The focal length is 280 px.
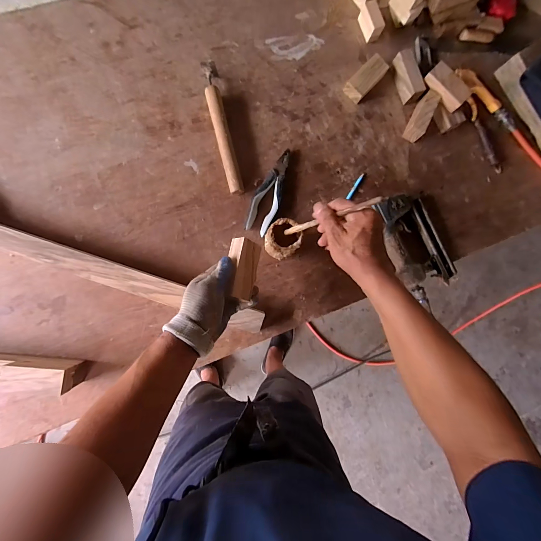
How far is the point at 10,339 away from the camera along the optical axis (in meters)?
0.558

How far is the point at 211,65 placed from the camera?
59.9 centimetres

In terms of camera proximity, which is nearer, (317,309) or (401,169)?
(317,309)

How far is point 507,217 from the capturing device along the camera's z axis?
0.703 meters

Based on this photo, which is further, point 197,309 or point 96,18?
point 96,18

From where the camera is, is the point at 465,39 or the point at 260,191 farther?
the point at 465,39

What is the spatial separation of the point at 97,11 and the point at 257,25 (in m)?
0.346

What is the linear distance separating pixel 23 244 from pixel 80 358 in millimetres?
242

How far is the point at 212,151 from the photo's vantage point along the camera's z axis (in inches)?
24.62

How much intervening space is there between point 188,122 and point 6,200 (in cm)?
40.8

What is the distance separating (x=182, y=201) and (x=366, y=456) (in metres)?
1.577

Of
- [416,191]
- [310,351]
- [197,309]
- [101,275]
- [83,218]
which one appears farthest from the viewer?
[310,351]

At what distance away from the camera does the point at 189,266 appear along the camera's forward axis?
0.597 metres

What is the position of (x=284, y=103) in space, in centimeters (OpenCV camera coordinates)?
(3.3, -38.7, 65.1)

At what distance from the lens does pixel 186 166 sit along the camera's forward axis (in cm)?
61.7

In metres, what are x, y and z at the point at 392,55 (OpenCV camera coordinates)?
(0.293, -0.518, 0.678)

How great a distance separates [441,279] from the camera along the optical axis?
0.625 m

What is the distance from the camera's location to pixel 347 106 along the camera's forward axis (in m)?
0.664

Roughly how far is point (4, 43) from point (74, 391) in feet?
2.424

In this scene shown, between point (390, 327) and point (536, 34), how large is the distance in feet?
2.979

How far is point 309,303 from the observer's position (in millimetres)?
611

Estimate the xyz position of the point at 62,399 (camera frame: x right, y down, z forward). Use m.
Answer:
(-0.409, 0.254, 0.553)

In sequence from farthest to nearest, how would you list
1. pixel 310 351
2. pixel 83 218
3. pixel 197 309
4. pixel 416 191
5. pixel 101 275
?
pixel 310 351, pixel 416 191, pixel 83 218, pixel 101 275, pixel 197 309
